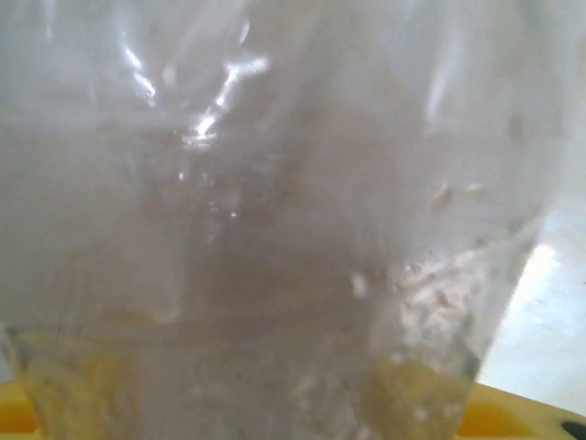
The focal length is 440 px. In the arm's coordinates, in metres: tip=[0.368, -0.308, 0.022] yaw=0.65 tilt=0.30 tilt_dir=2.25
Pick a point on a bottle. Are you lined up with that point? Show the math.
Bottle: pixel (250, 221)
Spot straight below the gripper: (246, 362)
Error right in the image ≈ 0.001 m
Error up in the image ≈ 0.033 m
Image right, in the arm's axes = (cos(yaw), sin(yaw)) = (cos(0.65), sin(0.65)) = (0.796, 0.605)
Image up, in the arm's axes = (-sin(yaw), cos(yaw)) = (-0.605, 0.796)
Move = error right * image right + error up * image up = 0.001 * (0.796, 0.605) + 0.033 * (-0.605, 0.796) = (-0.019, 0.027) m
Goal = tip + move = (0.368, -0.308) + (-0.019, 0.027) = (0.349, -0.281) m
Length of the move = sqrt((-0.019)^2 + 0.027^2) = 0.033 m
Lined up (within 0.02 m)? 0.033 >= 0.02, so no
